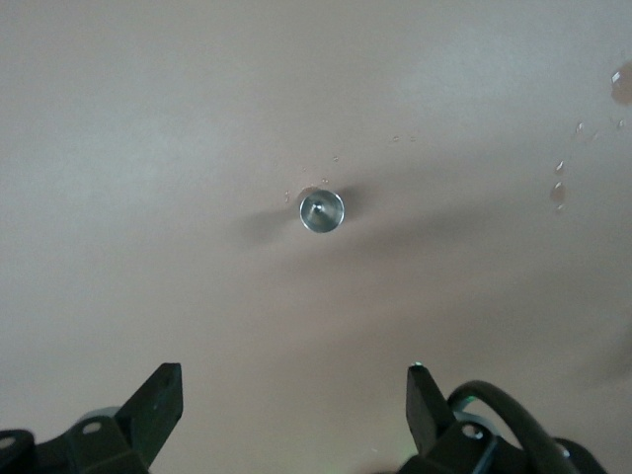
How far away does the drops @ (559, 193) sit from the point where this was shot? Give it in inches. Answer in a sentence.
Seen from the camera, the drops @ (559, 193) lies at a depth of 22.5 inches.
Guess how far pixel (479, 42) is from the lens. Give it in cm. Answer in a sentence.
The camera sees pixel (479, 42) at a depth of 51.3 centimetres.
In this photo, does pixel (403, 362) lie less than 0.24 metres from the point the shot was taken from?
no
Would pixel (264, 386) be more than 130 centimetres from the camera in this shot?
no
